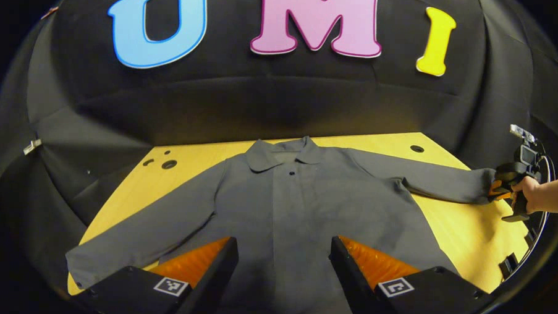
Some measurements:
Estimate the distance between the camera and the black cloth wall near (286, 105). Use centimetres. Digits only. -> 55.8
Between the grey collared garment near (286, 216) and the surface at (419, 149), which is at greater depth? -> surface at (419, 149)
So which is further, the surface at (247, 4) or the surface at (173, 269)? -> surface at (247, 4)
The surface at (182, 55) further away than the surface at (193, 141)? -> no
